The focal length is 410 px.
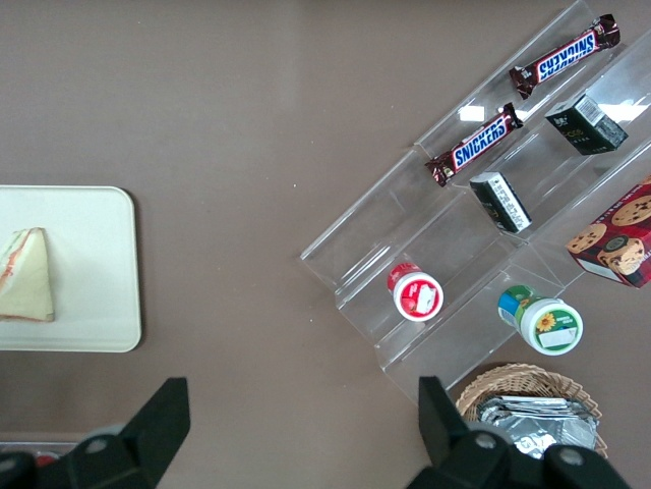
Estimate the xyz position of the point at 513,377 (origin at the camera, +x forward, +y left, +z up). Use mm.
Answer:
(608, -271, -203)

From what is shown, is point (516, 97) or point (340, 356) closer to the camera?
point (516, 97)

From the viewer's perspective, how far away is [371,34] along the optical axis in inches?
22.05

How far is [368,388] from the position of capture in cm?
63.5

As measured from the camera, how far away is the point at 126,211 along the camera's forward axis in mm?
600

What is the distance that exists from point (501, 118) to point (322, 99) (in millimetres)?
240

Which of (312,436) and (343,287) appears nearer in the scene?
(343,287)

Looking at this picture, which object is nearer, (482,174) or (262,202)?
(482,174)

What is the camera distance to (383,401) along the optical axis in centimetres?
63.8

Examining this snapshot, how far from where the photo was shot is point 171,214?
604mm

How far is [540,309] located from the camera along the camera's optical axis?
0.373 meters

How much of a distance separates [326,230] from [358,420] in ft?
1.010

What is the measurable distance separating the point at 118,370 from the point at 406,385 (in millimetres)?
450

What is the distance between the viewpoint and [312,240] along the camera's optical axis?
60.4 centimetres

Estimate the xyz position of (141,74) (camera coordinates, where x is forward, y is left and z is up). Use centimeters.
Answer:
(57.7, 27.0, 23.7)

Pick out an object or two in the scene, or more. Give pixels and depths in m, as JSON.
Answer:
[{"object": "tray", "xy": [112, 306], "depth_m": 0.625}]

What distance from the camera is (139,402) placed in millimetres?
659

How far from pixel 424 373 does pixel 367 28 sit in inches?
18.77
